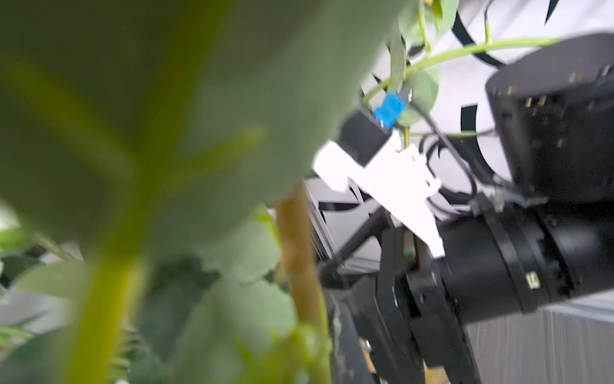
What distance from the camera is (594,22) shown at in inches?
10.37

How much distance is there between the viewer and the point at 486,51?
0.327m

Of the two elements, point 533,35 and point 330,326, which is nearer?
point 330,326

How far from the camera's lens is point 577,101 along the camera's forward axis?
103 mm

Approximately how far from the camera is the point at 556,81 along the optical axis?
10.8 centimetres

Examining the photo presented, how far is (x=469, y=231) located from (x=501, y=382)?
35.7cm

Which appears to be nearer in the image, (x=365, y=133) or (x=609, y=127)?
(x=609, y=127)

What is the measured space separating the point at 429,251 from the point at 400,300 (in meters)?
0.031

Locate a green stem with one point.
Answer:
(306,268)

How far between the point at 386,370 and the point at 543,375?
0.385 meters

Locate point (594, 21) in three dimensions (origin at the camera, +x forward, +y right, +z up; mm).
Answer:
(263, 290, 160)

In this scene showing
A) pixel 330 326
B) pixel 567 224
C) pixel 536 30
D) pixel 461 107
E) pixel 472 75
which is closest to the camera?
pixel 330 326

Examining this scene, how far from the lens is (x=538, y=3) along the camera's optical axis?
0.275m

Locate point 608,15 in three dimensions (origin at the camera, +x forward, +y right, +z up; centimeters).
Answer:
(25.5, 29.7, 16.2)

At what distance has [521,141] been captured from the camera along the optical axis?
0.126m

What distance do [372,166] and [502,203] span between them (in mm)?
77

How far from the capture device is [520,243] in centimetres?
15.0

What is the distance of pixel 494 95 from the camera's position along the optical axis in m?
0.127
